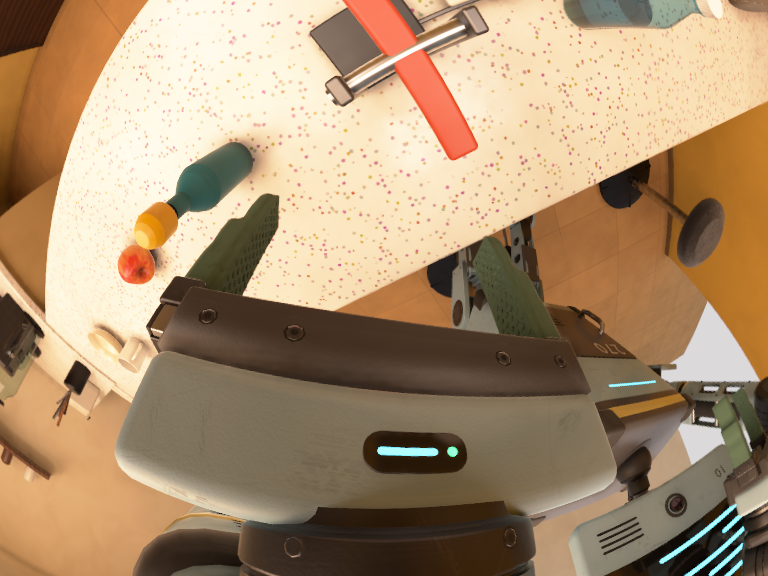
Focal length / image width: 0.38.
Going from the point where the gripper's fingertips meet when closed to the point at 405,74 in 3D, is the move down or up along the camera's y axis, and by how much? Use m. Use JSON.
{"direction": "up", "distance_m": 0.114}

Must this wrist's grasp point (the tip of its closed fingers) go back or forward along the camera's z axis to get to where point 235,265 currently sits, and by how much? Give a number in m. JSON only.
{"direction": "back", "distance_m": 0.056}

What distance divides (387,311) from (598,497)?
1.64m

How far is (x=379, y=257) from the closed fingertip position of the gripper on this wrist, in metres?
0.37

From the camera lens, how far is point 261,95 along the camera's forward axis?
1.077 ft

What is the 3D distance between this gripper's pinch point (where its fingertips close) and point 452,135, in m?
0.10

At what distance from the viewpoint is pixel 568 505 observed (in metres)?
0.30

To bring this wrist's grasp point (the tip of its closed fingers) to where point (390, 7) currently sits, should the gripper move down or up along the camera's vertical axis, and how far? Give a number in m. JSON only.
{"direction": "up", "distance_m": 0.152}

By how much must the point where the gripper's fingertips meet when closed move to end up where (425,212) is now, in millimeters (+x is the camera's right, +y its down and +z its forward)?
(69, -94, 314)

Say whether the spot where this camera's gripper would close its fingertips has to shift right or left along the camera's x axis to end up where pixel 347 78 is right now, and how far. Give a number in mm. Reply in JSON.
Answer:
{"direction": "left", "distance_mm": 24}

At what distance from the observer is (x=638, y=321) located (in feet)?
6.86

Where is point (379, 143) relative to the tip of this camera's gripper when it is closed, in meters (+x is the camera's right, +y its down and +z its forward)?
(-0.006, -0.181, 0.238)

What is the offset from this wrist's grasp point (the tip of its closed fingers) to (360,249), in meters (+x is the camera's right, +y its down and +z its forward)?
(-0.041, -0.038, 0.362)

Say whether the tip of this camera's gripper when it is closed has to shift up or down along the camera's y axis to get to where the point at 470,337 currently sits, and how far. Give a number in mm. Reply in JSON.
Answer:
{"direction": "down", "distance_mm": 44}

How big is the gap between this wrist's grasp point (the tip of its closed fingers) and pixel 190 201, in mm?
267

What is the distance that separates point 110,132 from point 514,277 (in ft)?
2.20

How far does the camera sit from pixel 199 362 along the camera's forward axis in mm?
48

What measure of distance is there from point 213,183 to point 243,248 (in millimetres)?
276

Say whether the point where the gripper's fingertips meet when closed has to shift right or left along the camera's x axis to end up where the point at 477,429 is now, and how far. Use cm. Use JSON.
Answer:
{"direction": "right", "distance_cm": 1.9}

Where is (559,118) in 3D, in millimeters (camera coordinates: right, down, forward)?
(277, -267, 343)
